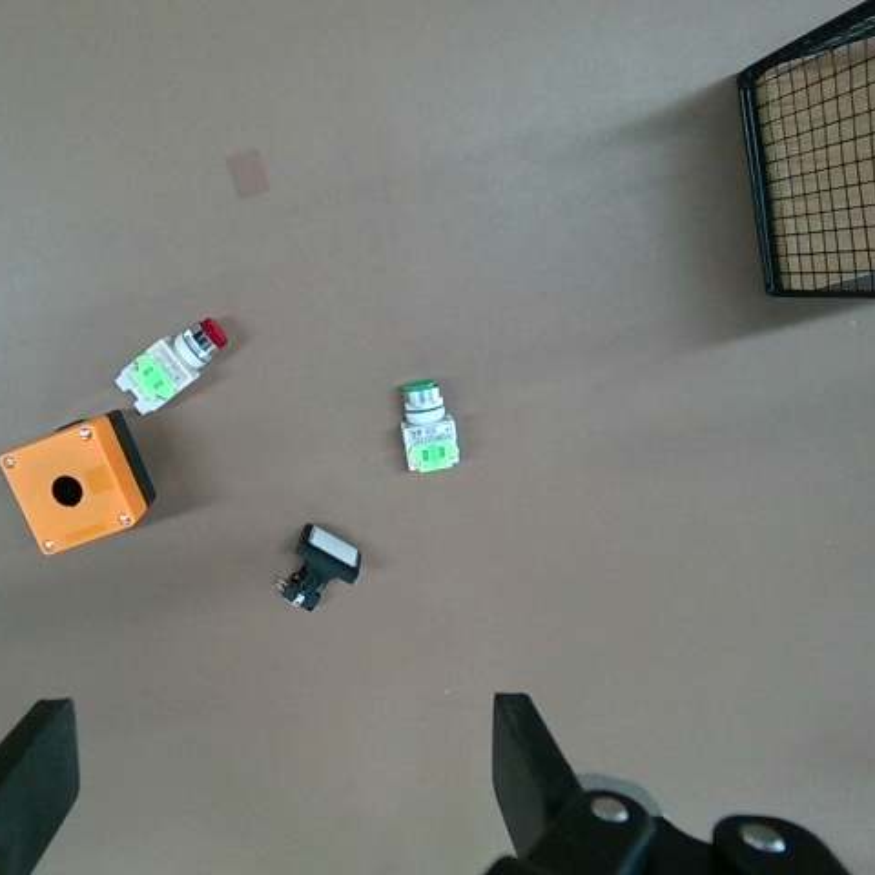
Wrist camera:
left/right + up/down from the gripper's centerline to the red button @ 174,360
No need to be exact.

4 inches to the left, then 4 inches up

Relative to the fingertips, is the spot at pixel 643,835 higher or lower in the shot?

lower

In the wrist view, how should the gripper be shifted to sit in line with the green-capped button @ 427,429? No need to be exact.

3 inches to the right, then 2 inches up

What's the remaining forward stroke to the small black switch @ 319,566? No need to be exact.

approx. 14 inches

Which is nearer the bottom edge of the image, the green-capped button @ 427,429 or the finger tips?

the finger tips

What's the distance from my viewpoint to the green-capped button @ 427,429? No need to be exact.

approx. 20 inches

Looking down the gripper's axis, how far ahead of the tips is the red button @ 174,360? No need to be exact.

approx. 14 inches

